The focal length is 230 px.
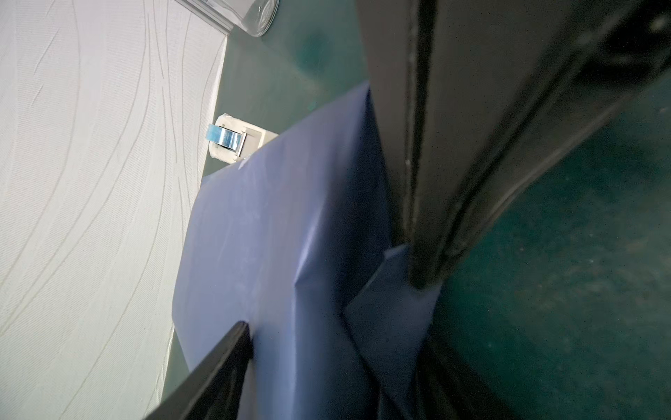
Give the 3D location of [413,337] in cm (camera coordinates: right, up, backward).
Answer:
(2.7, -4.1, -7.7)

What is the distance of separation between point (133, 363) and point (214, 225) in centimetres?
42.4

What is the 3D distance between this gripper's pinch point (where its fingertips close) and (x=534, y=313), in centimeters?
8.5

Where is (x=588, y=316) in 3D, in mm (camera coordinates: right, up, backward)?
(95, -39, -86)

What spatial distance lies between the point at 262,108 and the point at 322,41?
13.3cm

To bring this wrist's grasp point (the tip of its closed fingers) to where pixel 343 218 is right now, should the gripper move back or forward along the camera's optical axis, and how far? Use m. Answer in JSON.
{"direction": "back", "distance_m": 0.018}

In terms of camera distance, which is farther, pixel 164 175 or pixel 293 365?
pixel 164 175

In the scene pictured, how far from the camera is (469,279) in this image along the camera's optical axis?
115 millimetres

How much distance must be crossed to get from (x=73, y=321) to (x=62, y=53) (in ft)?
1.345

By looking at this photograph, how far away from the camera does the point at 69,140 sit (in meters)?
0.379

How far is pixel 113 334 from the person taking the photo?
0.383 metres

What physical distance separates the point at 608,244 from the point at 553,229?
0.60 inches

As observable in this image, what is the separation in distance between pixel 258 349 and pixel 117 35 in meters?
0.636

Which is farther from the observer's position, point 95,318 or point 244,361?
point 95,318

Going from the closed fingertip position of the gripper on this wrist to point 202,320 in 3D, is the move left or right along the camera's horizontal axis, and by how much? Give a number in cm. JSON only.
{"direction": "left", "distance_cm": 7.3}

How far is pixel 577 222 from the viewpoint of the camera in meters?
0.093

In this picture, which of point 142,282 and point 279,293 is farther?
point 142,282

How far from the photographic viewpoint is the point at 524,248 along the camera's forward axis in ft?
0.338

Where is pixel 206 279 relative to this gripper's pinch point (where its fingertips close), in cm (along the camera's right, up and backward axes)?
(-7.6, 0.7, -4.9)

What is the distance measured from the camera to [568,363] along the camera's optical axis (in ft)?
0.287

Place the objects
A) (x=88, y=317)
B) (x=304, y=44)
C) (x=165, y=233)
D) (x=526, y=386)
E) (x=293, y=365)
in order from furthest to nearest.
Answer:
1. (x=165, y=233)
2. (x=88, y=317)
3. (x=304, y=44)
4. (x=526, y=386)
5. (x=293, y=365)

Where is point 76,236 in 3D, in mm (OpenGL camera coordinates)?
(-402, -50, -369)

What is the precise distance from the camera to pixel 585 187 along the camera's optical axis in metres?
0.093

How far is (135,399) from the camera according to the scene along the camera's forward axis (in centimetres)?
39.1

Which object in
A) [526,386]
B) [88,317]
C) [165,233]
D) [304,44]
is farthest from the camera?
[165,233]

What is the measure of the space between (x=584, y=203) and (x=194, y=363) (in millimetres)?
201

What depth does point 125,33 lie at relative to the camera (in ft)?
1.510
